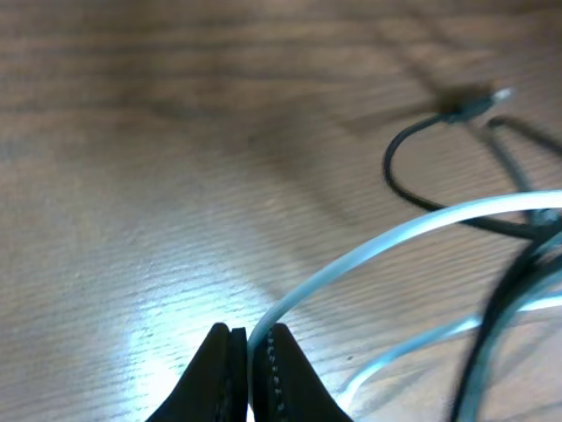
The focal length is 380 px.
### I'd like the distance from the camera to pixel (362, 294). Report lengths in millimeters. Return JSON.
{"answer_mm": 229}

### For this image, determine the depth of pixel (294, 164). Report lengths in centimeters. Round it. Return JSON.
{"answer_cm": 21}

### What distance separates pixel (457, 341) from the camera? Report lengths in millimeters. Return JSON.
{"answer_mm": 250}

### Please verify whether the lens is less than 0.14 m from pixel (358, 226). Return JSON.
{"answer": false}

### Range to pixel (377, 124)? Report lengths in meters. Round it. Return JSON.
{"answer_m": 0.22}

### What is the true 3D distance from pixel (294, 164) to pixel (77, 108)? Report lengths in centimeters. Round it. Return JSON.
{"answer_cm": 11}

